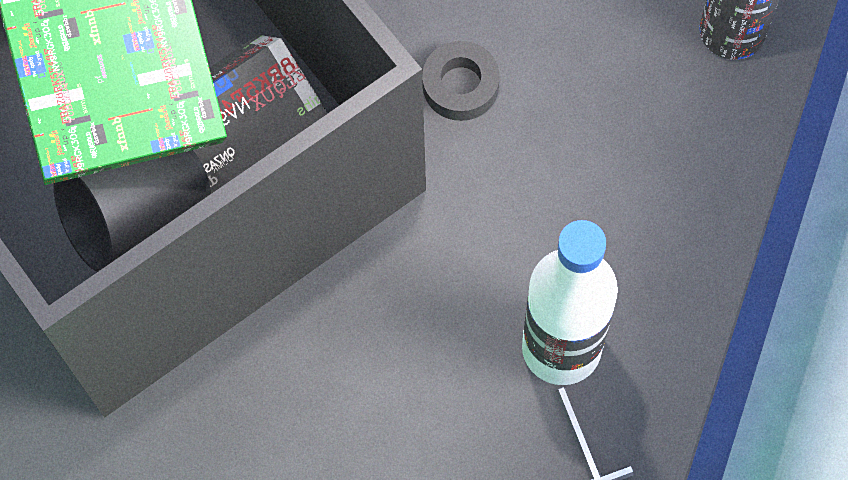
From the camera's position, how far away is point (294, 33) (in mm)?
1434

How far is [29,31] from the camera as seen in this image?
4.043 ft

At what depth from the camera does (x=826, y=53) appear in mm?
2342

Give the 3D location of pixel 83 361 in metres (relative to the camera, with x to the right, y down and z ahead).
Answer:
(-0.231, 0.083, 1.254)

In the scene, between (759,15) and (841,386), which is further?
(759,15)

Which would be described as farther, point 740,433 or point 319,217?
point 740,433

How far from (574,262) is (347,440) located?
284 mm

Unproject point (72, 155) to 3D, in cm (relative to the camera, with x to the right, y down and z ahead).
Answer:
(-23.5, -5.6, 123.1)

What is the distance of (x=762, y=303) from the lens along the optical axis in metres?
2.230

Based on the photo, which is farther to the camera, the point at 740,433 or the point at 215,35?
the point at 740,433

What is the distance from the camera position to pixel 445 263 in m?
1.412

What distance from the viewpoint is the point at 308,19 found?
1.364 m

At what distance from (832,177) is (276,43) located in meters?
0.842

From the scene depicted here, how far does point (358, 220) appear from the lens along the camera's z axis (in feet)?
4.549

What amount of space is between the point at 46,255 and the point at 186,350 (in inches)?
5.51

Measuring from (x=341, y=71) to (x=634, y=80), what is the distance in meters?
0.244

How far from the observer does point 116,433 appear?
4.493 feet
